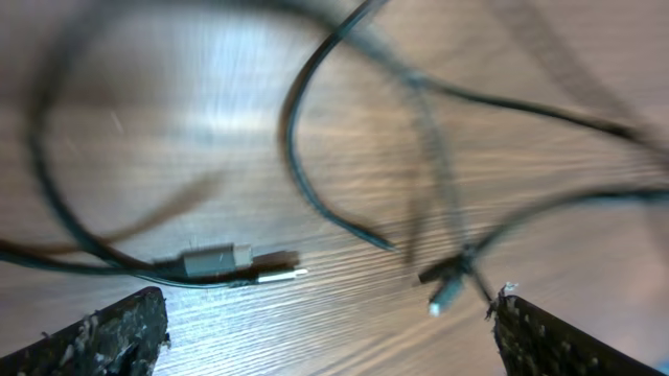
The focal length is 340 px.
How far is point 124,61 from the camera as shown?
0.14 m

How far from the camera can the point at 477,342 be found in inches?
12.38

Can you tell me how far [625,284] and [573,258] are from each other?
0.501 feet

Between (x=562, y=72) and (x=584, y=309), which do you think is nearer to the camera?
(x=562, y=72)

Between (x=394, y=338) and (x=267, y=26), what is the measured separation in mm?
232

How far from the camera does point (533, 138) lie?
269 mm

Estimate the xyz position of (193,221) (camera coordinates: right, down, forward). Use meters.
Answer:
(-0.071, 0.017, 0.170)

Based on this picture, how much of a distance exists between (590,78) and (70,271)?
37.8cm

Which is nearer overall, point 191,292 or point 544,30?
point 191,292

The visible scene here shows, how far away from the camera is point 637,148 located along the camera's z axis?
1.138ft

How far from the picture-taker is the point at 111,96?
14.1 centimetres

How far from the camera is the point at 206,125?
0.525 ft

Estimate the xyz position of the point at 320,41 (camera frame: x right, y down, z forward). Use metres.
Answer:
(-0.008, -0.075, 0.173)

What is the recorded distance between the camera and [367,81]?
0.625 feet

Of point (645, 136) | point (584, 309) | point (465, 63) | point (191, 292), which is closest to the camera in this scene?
point (191, 292)

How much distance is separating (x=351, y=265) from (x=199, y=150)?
11.9cm

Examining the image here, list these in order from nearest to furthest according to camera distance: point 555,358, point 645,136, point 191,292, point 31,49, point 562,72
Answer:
point 555,358 < point 31,49 < point 191,292 < point 562,72 < point 645,136

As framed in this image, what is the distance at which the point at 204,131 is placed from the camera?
0.526 feet

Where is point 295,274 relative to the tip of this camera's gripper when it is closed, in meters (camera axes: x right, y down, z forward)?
(-0.023, 0.018, 0.110)

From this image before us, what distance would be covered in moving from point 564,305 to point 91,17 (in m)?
0.47

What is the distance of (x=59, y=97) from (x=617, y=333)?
640mm

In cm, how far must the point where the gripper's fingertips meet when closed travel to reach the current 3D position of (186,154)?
10.7

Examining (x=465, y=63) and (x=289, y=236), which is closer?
(x=289, y=236)

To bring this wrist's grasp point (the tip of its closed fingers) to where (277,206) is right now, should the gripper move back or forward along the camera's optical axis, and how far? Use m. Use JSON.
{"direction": "forward", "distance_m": 0.092}

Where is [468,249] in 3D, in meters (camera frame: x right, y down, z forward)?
(0.107, 0.048, 0.271)

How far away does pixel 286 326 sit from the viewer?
0.21 m

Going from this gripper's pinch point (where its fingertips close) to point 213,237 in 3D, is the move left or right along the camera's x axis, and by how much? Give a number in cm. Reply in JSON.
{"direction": "left", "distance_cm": 6.2}
